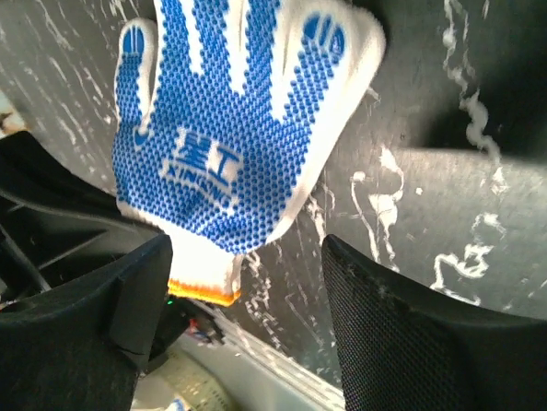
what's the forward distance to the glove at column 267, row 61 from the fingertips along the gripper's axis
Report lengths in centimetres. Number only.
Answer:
5.4
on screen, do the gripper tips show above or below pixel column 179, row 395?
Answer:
above
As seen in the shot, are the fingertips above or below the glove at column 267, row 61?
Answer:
below
